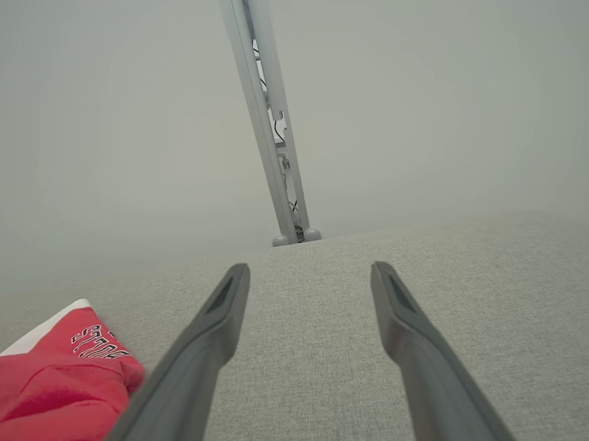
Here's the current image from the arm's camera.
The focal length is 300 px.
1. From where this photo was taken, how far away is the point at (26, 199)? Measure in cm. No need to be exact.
69
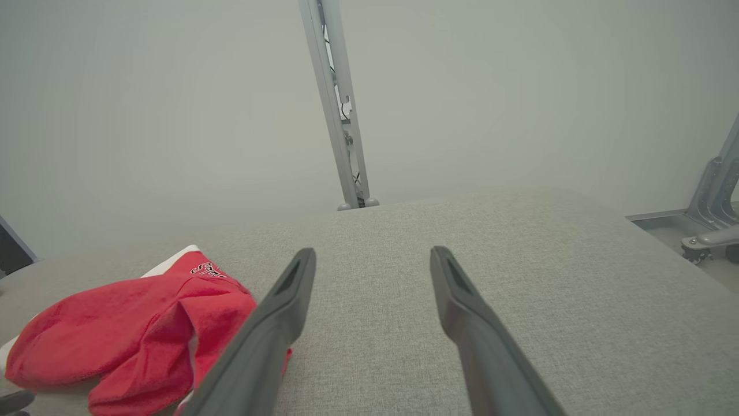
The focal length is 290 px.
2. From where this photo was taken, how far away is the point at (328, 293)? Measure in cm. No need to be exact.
30
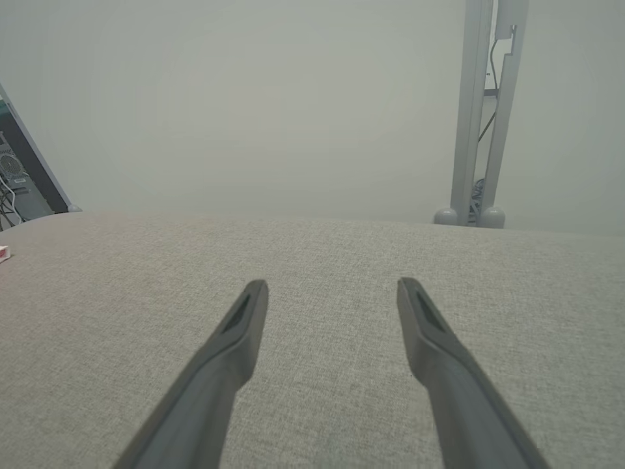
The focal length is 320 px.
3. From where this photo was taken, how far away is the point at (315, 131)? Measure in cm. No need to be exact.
58
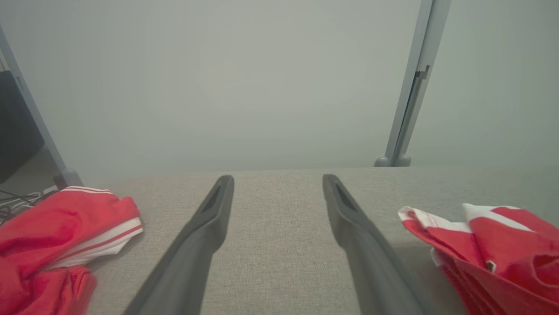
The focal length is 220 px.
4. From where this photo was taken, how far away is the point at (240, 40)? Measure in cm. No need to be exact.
54
